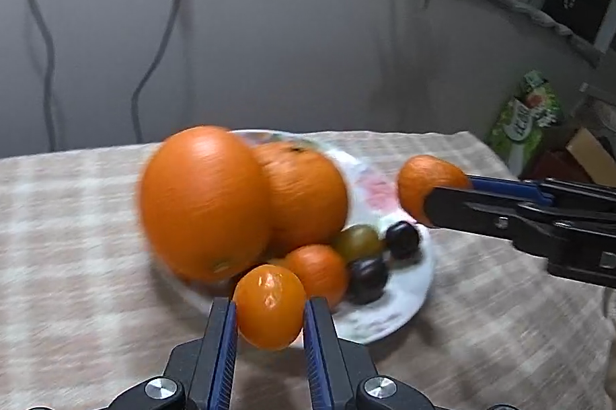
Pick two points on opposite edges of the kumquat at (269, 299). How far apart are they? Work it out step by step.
Actual size: about 2.7 cm
Opposite edges: (262, 349), (275, 265)
Size in the image = sqrt((275 - 262)^2 + (349 - 265)^2) = 85 px
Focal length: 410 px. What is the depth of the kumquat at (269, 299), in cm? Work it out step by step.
Distance from the camera = focal length * actual size / size in the image = 410 * 2.7 / 85 = 13.0 cm
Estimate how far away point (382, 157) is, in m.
0.391
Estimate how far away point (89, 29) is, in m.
0.398
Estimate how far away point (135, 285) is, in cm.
21.9
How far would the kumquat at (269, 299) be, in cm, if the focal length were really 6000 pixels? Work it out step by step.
Distance from the camera = focal length * actual size / size in the image = 6000 * 2.7 / 85 = 190.6 cm
